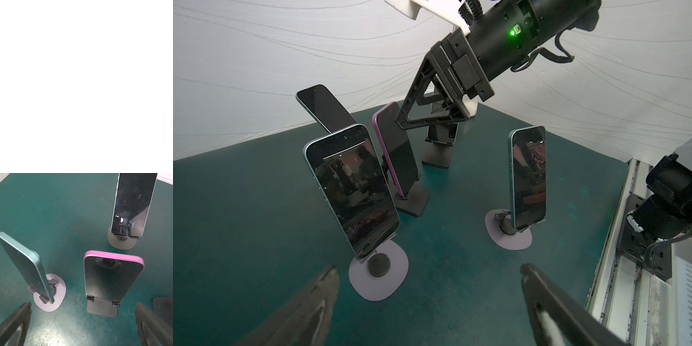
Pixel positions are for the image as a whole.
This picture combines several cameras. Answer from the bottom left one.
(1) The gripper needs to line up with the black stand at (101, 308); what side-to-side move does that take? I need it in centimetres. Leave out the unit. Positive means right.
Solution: 4.6
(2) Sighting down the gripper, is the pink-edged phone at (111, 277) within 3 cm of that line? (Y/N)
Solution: N
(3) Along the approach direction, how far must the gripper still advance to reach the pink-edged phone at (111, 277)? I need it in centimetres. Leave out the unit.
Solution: 5.7
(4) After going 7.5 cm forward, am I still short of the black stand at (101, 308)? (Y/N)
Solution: Y
